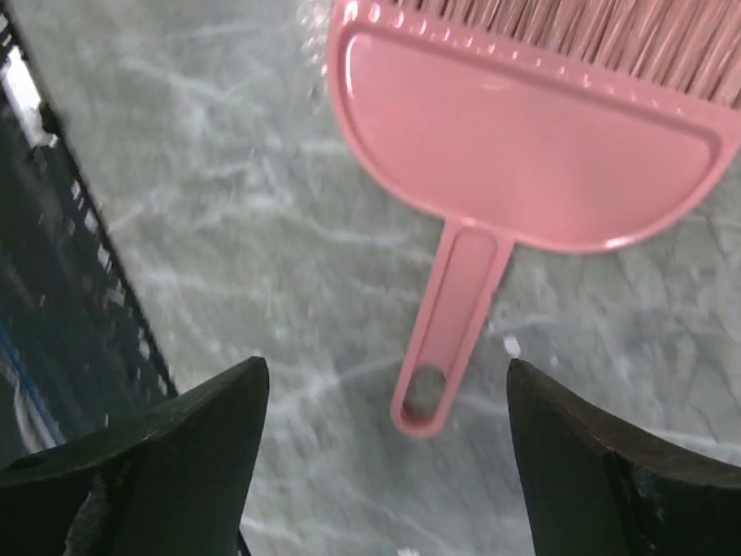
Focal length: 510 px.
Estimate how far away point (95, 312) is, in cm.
19.7
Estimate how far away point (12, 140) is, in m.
0.18
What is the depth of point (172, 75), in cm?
16.4
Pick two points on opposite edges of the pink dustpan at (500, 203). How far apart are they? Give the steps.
Actual size ≈ 13.5 cm
Edges: (428, 436), (547, 52)
Size in pixels = √((547 − 428)² + (436 − 52)²) = 402 px
